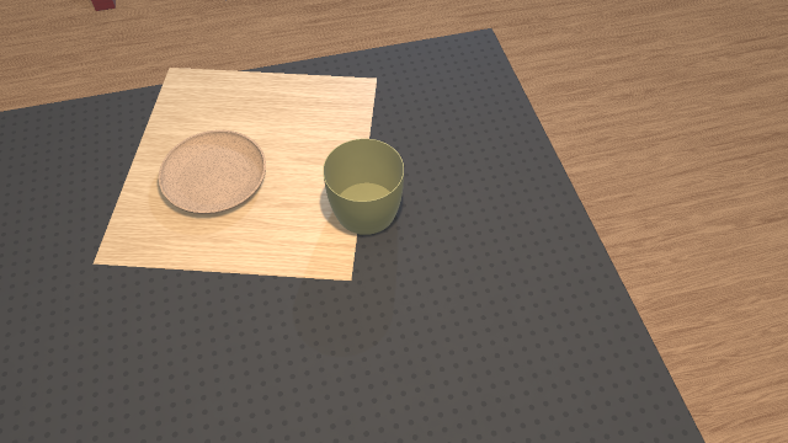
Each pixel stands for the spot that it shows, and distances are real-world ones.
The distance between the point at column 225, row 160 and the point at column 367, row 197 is 0.260 m.
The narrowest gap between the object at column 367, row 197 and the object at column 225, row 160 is 0.122 m.
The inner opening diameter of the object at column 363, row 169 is 0.120 m.
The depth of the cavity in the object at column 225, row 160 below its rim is 0.017 m.
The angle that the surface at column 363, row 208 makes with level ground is 89 deg.
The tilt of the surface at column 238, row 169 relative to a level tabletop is 0 deg.
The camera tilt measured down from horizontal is 56 deg.
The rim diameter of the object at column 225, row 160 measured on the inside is 0.170 m.
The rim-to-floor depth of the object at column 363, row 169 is 0.099 m.
